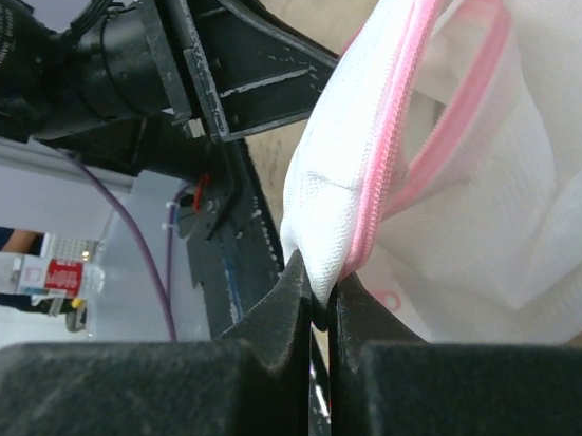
**Question:** is the camera less than 20 cm away from the point at (205, 285)
(yes/no)
**Answer:** no

**Question:** From where the camera sits, does the point at (120, 294) lie nearer than the point at (577, 333)? (yes/no)
**Answer:** no

**Question:** I'd like to know how much farther the point at (548, 68) is than the point at (368, 115) from where the camera is. Roughly is fine.
**Answer:** 5 cm

**Question:** How far away does the point at (319, 425) sit from the point where this was shot? Roughly is fine.
**Answer:** 10 cm

